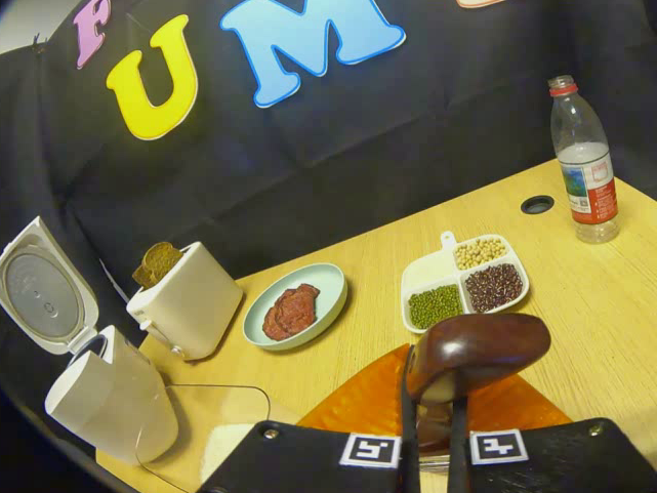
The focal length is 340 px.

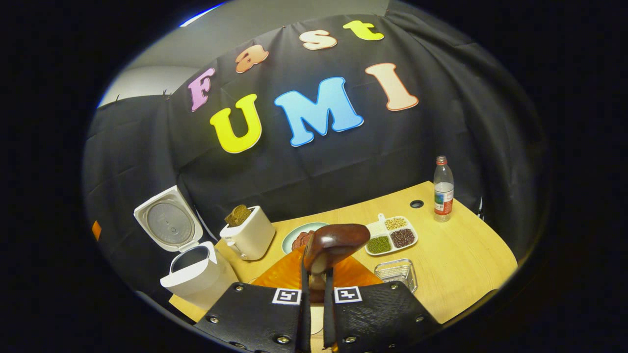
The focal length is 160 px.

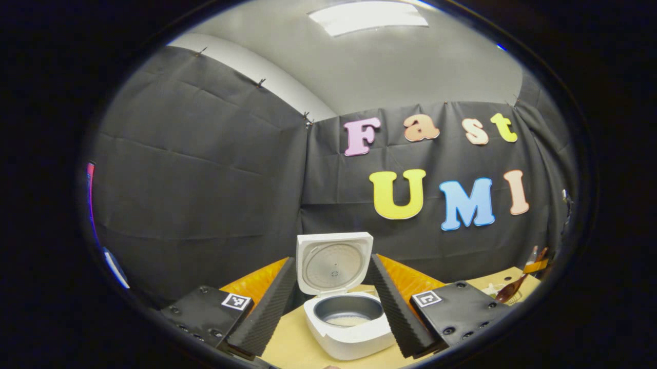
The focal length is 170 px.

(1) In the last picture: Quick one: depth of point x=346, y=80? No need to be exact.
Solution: Point x=346, y=80 sits about 224 cm away.
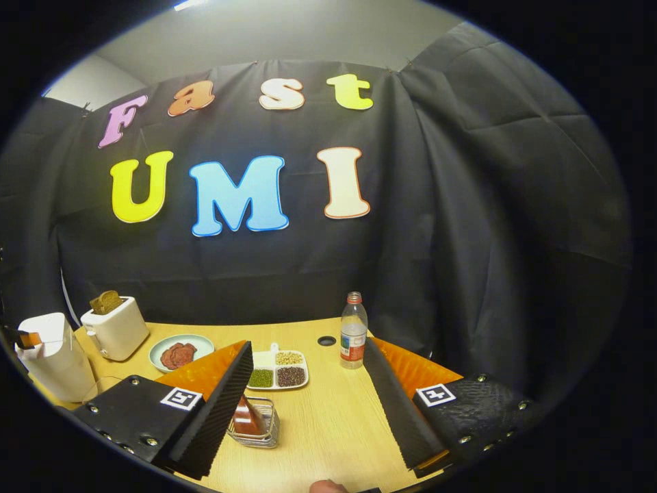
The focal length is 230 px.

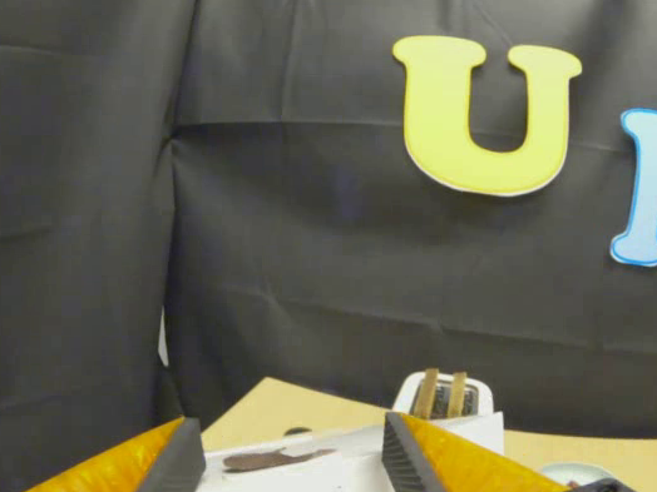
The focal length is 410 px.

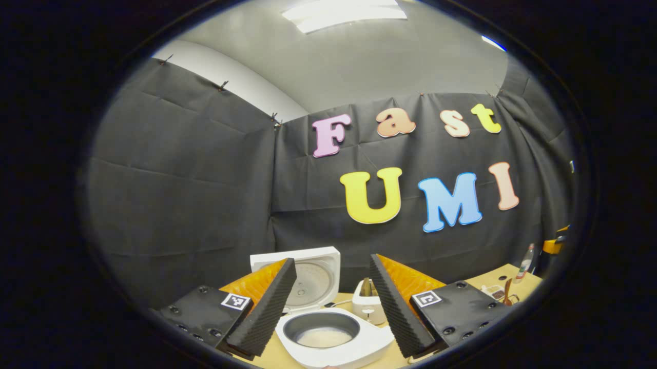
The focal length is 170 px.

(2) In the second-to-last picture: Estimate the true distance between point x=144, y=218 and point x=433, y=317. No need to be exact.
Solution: 69 cm
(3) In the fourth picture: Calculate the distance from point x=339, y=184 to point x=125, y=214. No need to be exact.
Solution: Around 91 cm.
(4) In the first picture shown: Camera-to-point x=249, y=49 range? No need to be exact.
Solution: Approximately 62 cm.
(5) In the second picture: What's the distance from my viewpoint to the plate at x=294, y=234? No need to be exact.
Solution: The depth is 59 cm.
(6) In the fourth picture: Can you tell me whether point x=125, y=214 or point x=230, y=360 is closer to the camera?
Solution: Pretty sure it's point x=230, y=360.
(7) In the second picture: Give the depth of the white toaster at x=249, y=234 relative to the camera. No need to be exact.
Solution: Roughly 51 cm from the viewpoint.
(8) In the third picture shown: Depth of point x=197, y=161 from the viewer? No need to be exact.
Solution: 61 cm.
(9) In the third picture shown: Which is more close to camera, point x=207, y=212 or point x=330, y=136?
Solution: It looks like point x=207, y=212 is nearer.
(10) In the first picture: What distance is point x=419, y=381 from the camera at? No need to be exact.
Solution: Around 8 cm.
